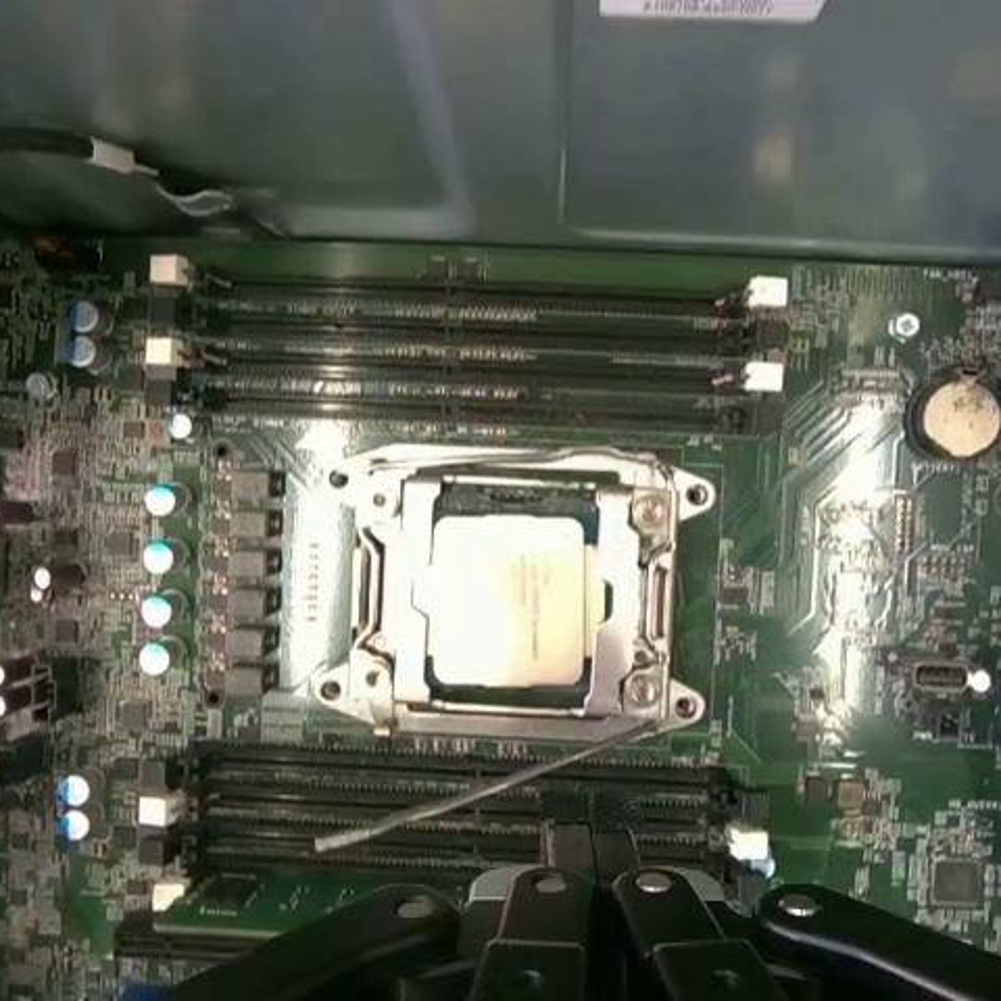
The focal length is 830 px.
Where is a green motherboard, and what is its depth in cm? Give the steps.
Pixel: (172, 407)
Edges: (463, 890), (474, 248)
Apparent size = √((474 − 463)² + (890 − 248)²) = 642 px
True size ≈ 17.2 cm
Depth = focal length × true size ÷ apparent size = 830 × 17.2 ÷ 642 = 22.2 cm
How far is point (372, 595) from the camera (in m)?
0.218
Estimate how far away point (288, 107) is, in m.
0.156
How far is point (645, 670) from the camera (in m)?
0.217
